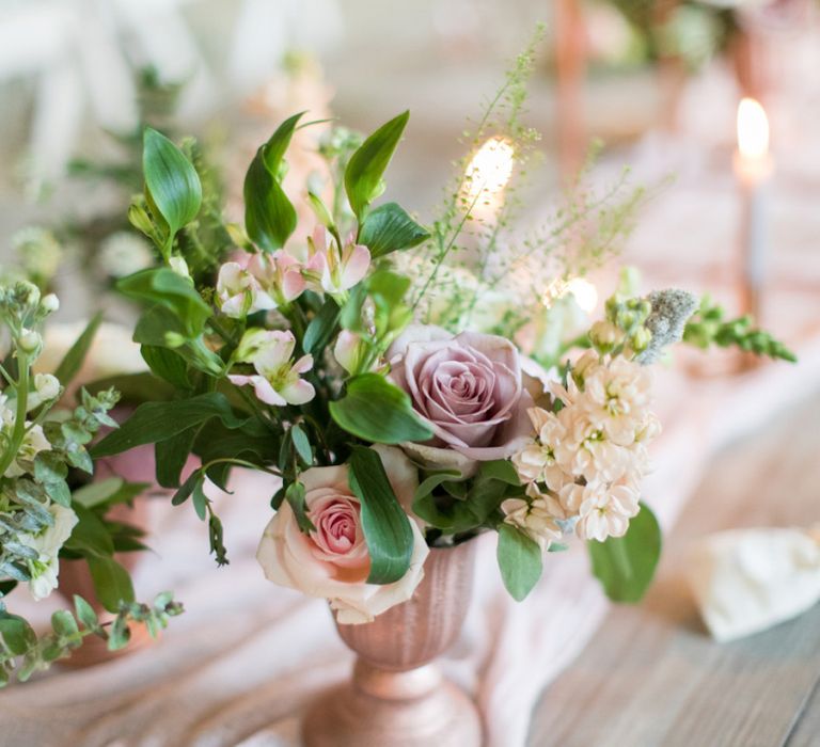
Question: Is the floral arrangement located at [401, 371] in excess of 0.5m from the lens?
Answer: Yes

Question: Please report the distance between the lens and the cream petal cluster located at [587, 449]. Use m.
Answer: Around 0.711m

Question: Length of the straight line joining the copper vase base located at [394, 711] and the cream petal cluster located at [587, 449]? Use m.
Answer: Around 0.213m

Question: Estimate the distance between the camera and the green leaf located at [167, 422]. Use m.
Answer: Around 0.755m

